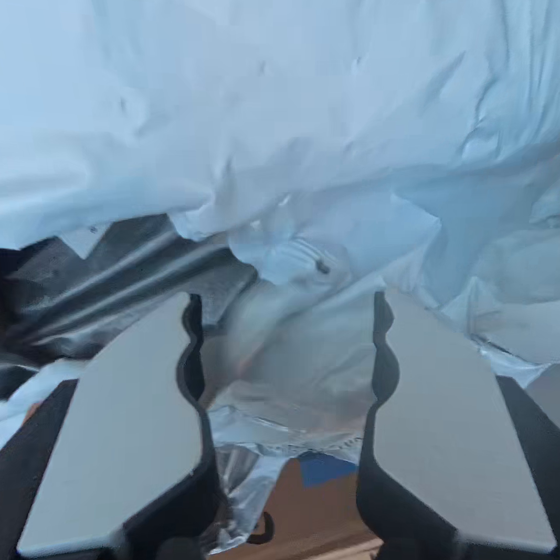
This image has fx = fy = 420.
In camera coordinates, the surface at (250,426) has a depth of fifteen centimetres.
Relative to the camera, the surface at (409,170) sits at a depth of fifteen centimetres.
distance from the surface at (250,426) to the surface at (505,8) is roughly sixteen centimetres
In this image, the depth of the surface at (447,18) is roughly fourteen centimetres.
